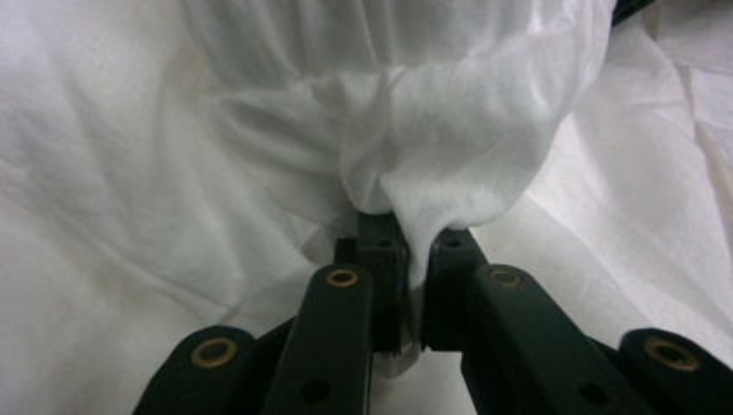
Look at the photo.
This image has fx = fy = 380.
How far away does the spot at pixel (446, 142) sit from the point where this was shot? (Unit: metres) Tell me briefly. The distance between the lens and the spot at pixel (446, 142) is 0.084 m.
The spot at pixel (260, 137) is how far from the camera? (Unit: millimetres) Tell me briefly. Looking through the camera, the spot at pixel (260, 137) is about 100 mm away.
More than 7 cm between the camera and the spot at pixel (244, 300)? yep
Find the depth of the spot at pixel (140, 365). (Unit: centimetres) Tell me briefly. The camera is separated from the spot at pixel (140, 365) by 9.6 cm.
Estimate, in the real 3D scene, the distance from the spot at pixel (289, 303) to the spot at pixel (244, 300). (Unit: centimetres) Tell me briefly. The distance from the spot at pixel (289, 303) to the spot at pixel (244, 300) is 1.2 cm.
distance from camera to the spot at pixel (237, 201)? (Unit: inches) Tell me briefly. The spot at pixel (237, 201) sits 4.1 in from the camera.
